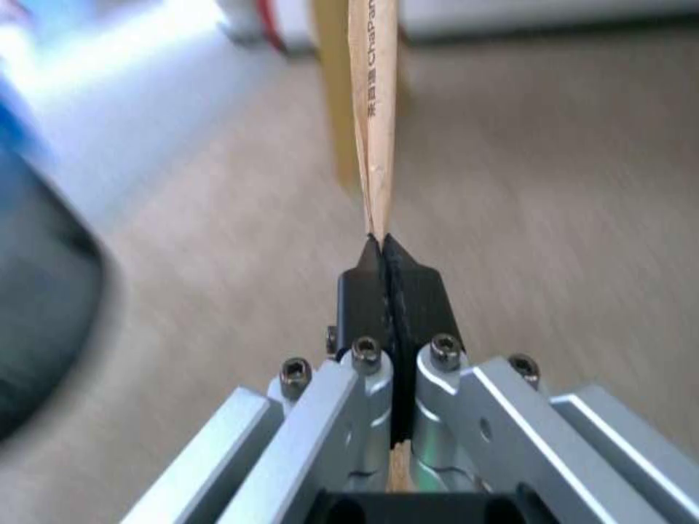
- nearer of the spot at pixel 212,241 and the spot at pixel 147,97: the spot at pixel 212,241
- lens-to-spot at pixel 41,121 distance: 1640 millimeters
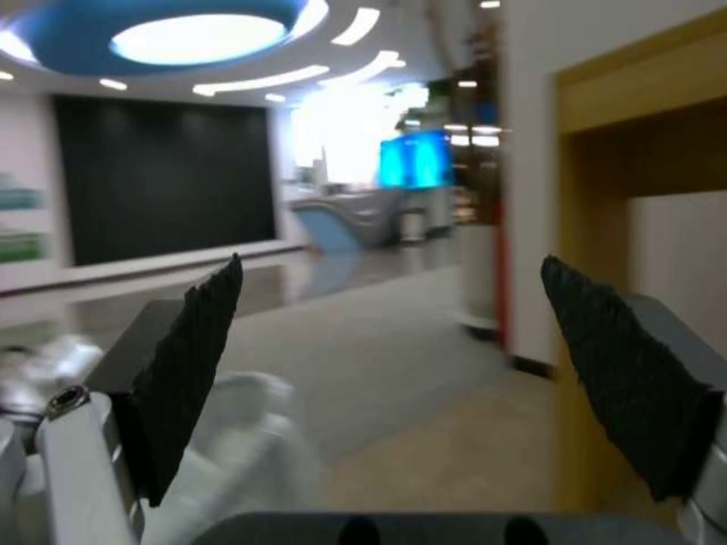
- nearer of the spot at pixel 335,417 and the spot at pixel 500,456: the spot at pixel 500,456
- lens-to-spot at pixel 316,387 distance: 1691 millimeters
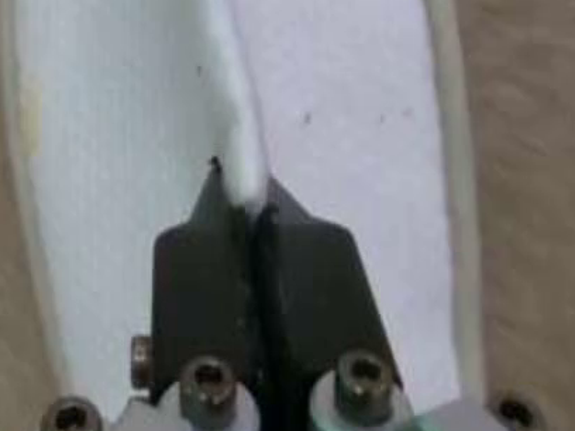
- nearer of the spot at pixel 317,392 and the spot at pixel 465,52: the spot at pixel 317,392
- lens-to-spot at pixel 237,117 distance: 142 millimeters
